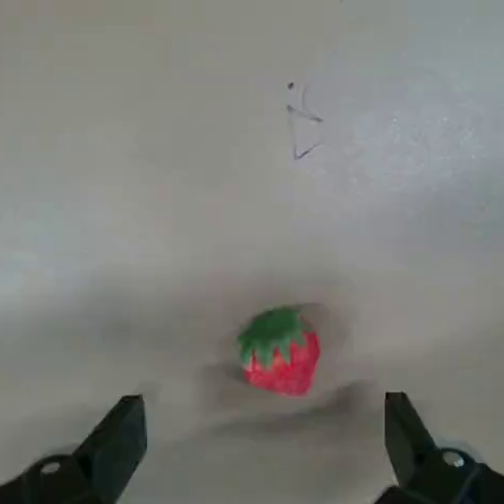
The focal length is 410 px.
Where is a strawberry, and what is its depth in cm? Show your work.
Position in the image: (279, 343)
Endpoints: (276, 309), (282, 394)
Apparent span = √((282 − 276)² + (394 − 309)²) = 85 px
Physical span ≈ 3.3 cm
Distance = focal length × physical span ÷ apparent span = 410 × 3.3 ÷ 85 = 15.9 cm
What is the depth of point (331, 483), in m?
0.173
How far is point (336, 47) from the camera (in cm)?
16.4
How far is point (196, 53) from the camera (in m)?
0.164
